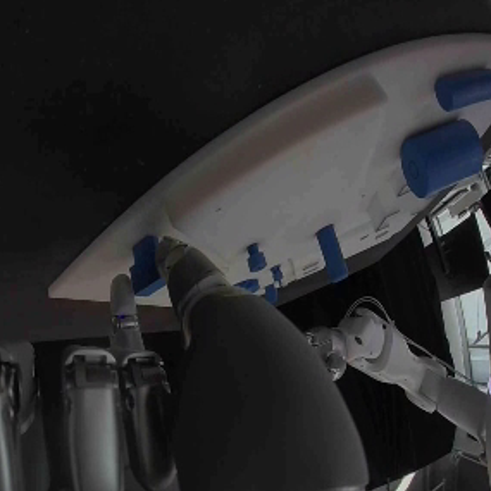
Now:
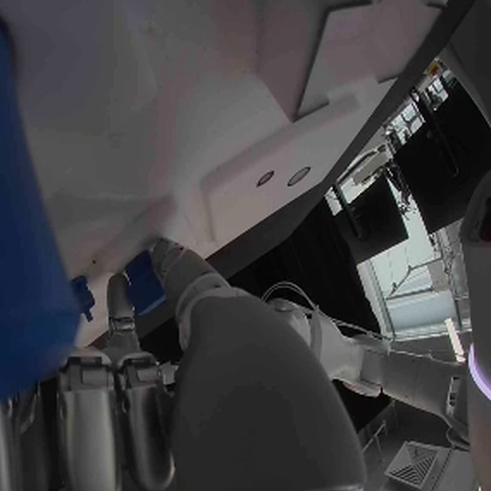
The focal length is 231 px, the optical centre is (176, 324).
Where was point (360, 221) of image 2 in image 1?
[449, 257]
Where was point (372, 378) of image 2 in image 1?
[429, 393]
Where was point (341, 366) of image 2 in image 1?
[404, 375]
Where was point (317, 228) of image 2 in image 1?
[407, 256]
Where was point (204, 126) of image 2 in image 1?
[345, 222]
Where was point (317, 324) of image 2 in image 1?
[390, 336]
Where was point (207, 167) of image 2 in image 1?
[341, 231]
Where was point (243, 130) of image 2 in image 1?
[358, 220]
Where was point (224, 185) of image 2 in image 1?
[346, 238]
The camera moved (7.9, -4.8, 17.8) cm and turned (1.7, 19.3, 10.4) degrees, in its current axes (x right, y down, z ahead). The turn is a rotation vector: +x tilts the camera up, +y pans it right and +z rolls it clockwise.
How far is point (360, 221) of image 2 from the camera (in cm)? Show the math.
In image 1: (449, 257)
Lens distortion: too large to triangulate
Estimated depth ≈ 113.8 cm
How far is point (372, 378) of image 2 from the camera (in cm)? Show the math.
In image 1: (429, 393)
Lens distortion: too large to triangulate
Estimated depth ≈ 40.0 cm
